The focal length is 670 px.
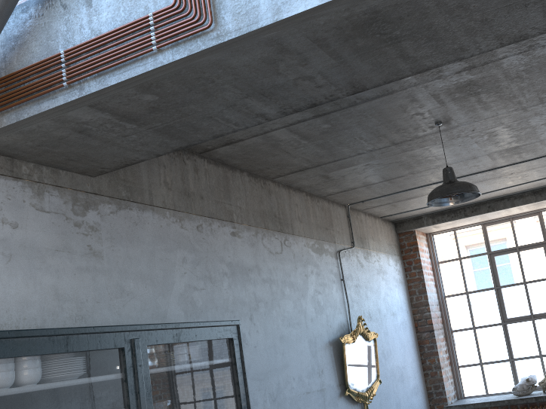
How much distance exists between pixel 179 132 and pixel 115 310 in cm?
139

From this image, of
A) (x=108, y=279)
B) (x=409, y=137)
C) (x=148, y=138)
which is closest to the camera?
(x=148, y=138)

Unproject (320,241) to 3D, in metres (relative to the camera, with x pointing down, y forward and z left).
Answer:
(0.45, 8.19, -0.58)

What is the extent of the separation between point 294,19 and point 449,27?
815 millimetres

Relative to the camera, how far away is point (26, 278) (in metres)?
4.09

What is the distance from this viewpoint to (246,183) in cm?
684

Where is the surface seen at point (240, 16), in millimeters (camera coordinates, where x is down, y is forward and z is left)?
(-857, 3067, 148)

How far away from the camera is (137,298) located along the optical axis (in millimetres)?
4936

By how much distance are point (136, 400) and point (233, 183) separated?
123 inches

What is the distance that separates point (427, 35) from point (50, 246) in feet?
8.68

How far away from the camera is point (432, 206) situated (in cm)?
626

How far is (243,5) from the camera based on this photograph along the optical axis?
3.06m

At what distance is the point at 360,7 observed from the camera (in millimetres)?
2949

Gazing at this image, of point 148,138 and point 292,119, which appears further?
point 292,119

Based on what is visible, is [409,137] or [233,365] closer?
[233,365]

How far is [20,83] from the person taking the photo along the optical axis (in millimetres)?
3652

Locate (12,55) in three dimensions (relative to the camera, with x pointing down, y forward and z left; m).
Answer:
(-0.82, 3.75, 1.43)

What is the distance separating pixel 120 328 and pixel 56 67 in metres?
1.46

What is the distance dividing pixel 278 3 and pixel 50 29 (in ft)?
4.53

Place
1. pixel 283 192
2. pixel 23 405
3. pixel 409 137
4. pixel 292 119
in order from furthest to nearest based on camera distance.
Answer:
pixel 283 192, pixel 409 137, pixel 292 119, pixel 23 405

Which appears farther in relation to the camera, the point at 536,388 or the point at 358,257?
the point at 536,388

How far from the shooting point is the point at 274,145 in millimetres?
6234

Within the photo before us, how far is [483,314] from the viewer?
1112 centimetres
